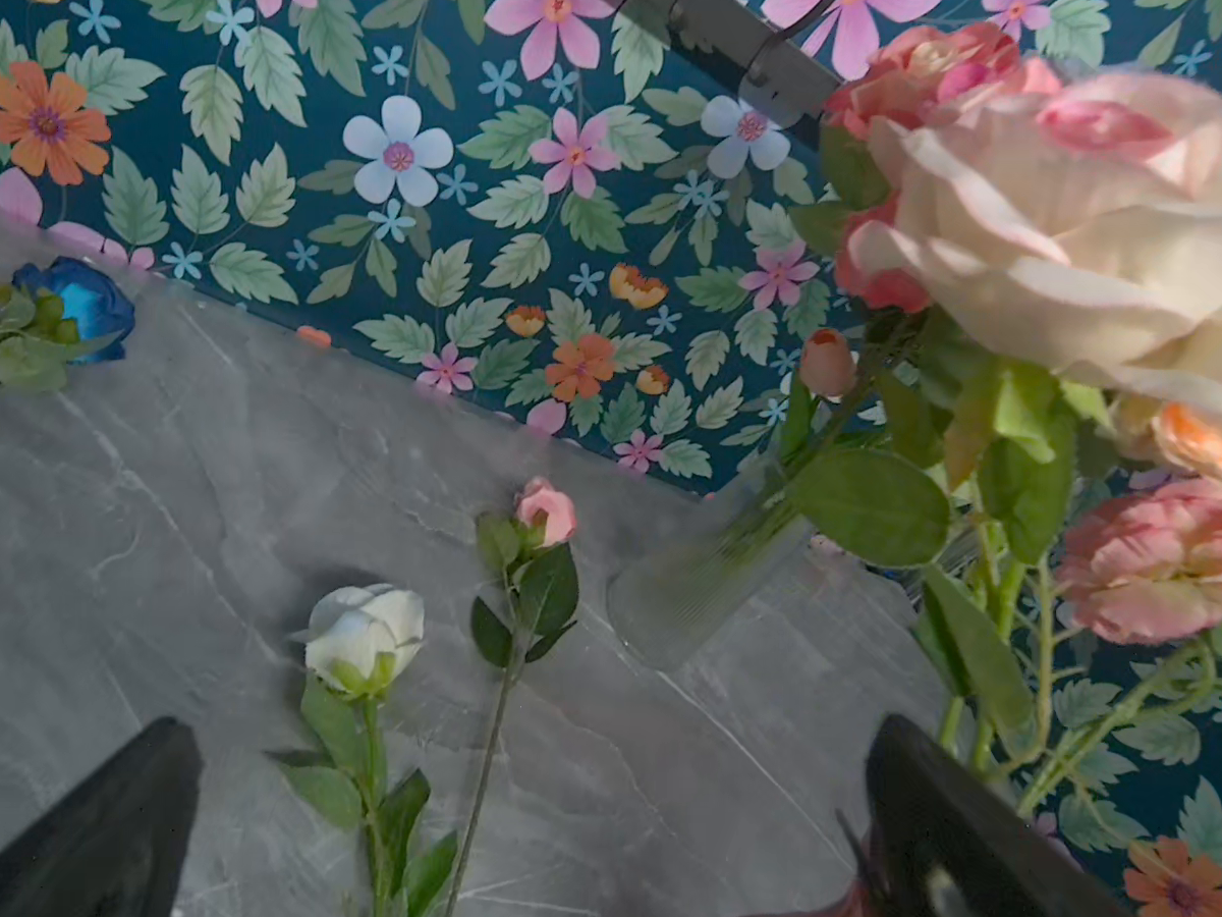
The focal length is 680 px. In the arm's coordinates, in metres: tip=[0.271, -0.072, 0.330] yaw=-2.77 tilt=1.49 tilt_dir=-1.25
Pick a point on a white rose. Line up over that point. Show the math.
White rose: pixel (1095, 225)
Where the gripper would land: below the picture
Gap right in the picture ≈ 0.070 m
Gap up in the picture ≈ 0.072 m
Picture right, in the arm's axes = (cos(yaw), sin(yaw)) = (cos(-2.77), sin(-2.77)) = (-0.932, -0.363)
Picture up, in the arm's axes = (-sin(yaw), cos(yaw)) = (0.363, -0.932)
Move = gap right × picture right + gap up × picture up = 0.070 × (-0.932, -0.363) + 0.072 × (0.363, -0.932) = (-0.039, -0.093) m
New position = tip + move = (0.271, -0.072) + (-0.039, -0.093) = (0.232, -0.165) m
Length of the move = √((-0.039)² + (-0.093)²) = 0.101 m
Lined up before the move (within 0.02 m)? 0.101 ≥ 0.02, so no
